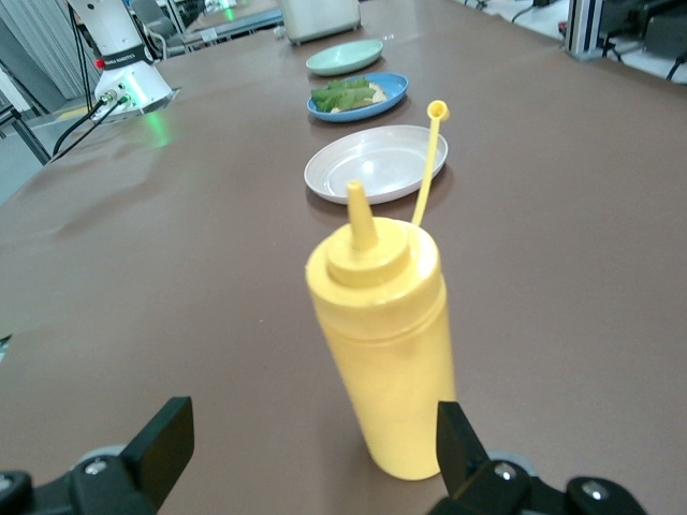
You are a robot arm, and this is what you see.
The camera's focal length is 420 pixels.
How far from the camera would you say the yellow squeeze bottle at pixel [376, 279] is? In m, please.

0.167

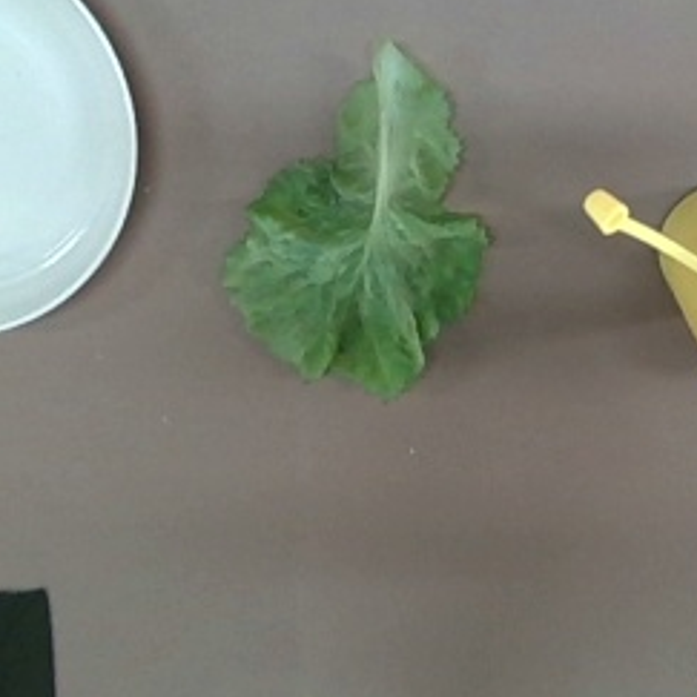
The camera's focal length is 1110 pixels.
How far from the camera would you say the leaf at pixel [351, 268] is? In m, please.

0.532

